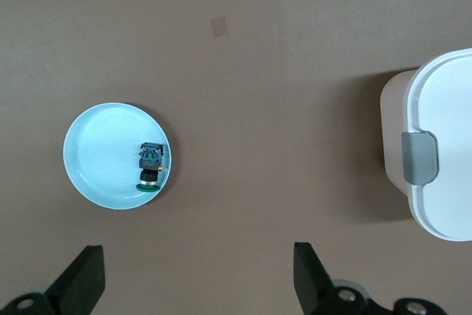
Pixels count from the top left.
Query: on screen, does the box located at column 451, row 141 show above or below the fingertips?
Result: Above
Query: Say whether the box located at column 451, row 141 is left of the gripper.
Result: No
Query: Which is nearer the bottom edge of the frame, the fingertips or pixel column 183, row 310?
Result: Pixel column 183, row 310
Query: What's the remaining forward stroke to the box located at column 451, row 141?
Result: 21.7 cm
